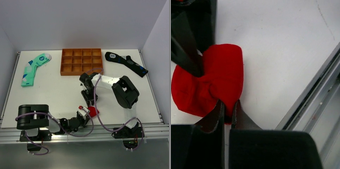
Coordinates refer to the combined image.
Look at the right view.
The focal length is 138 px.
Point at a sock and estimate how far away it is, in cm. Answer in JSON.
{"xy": [213, 81], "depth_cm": 13.7}
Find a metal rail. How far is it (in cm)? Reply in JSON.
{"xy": [322, 105], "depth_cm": 18.7}
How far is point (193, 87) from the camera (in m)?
0.141
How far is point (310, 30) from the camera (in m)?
0.244
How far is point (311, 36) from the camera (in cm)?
23.9
